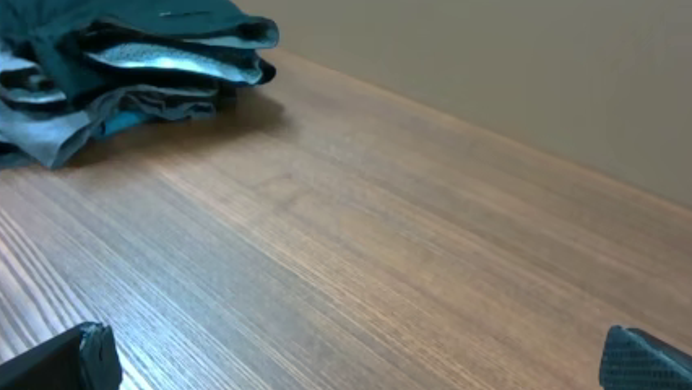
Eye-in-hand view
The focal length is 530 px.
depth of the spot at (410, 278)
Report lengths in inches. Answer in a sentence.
From the viewpoint of this photo, the spot at (410, 278) is 15.8 in away.
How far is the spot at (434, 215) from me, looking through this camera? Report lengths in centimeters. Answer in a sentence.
Measured from the camera, the spot at (434, 215) is 48.3 cm away.
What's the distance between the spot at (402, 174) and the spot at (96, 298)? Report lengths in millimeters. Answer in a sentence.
A straight line from the spot at (402, 174) to the spot at (96, 298) would be 303 mm long.
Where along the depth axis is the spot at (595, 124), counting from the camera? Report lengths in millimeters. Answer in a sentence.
From the lens, the spot at (595, 124) is about 584 mm away.
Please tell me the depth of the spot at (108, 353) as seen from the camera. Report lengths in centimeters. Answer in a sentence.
The distance from the camera to the spot at (108, 353) is 9.9 cm.
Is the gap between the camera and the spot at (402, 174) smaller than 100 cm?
Yes
